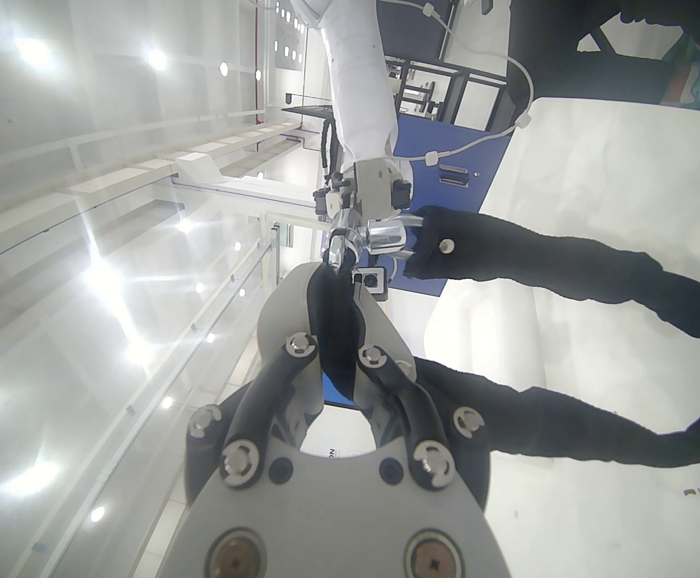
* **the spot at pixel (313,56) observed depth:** 4.8 metres
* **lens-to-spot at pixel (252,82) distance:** 4.6 metres
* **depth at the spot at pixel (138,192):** 2.8 metres
